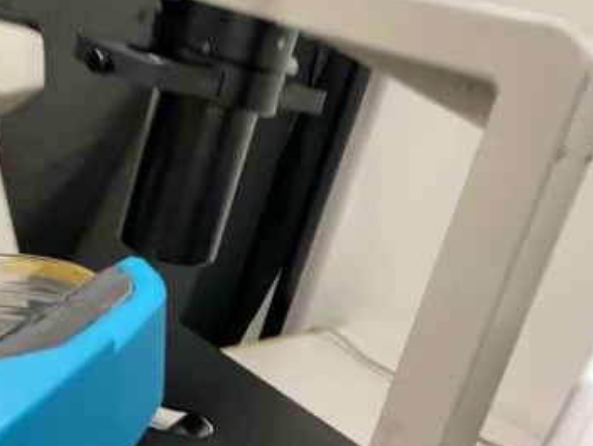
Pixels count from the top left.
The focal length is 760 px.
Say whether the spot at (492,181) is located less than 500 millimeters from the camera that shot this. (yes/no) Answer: yes
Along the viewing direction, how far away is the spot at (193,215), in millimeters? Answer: 328 millimeters
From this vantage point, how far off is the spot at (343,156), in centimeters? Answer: 96.4 centimeters
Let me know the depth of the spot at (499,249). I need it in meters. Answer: 0.245 meters
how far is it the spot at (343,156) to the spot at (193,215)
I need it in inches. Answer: 25.6 inches
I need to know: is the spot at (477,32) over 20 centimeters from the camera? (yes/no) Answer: yes
